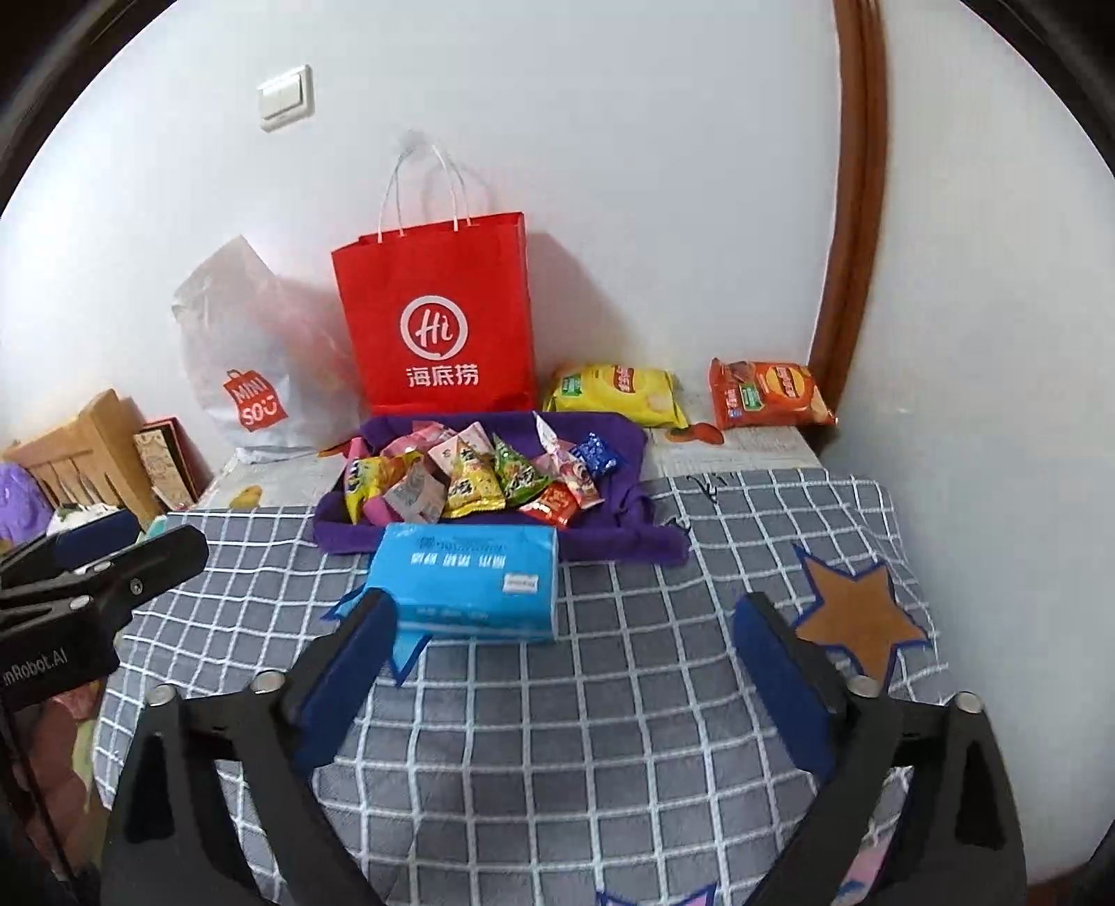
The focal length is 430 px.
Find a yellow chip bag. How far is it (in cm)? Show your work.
Position in the image: (640, 394)
Edge pixels: (553, 389), (675, 400)
Apparent span = √((675 - 553)² + (400 - 389)²) = 122 px
Actual span ≈ 16.6 cm
Distance = focal length × actual span / apparent span = 430 × 16.6 / 122 = 58.5 cm
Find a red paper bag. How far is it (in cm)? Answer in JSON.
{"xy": [435, 300], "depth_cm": 44.9}
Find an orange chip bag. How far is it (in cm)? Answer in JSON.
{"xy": [749, 391], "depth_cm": 56.6}
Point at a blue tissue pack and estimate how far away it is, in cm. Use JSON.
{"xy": [486, 583], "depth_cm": 31.3}
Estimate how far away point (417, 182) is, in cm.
44.0
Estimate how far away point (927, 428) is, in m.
0.40
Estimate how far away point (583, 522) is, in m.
0.43
